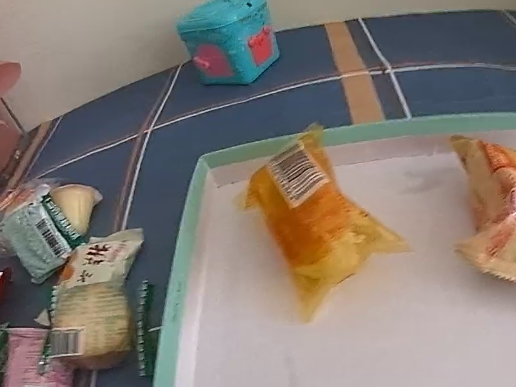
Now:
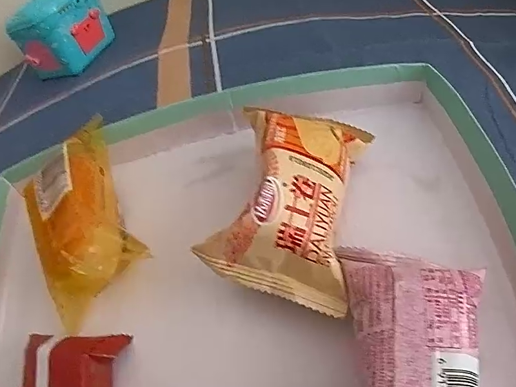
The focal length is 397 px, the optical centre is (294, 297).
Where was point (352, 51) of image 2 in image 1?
[513, 97]
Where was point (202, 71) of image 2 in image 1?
[389, 97]
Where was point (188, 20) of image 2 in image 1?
[355, 51]
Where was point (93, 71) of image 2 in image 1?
[266, 83]
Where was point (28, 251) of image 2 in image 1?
[232, 233]
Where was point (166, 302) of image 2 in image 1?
[399, 286]
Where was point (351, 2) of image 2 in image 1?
[498, 53]
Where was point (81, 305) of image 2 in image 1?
[319, 281]
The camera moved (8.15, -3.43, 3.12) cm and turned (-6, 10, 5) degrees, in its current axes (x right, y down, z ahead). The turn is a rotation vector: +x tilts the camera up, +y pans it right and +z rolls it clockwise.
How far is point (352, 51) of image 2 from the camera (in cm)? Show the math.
In image 1: (513, 97)
Lens distortion: too large to triangulate
Depth by eye ≈ 25.2 cm
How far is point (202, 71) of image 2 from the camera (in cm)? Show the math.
In image 1: (389, 97)
Lens distortion: too large to triangulate
Depth by eye ≈ 25.8 cm
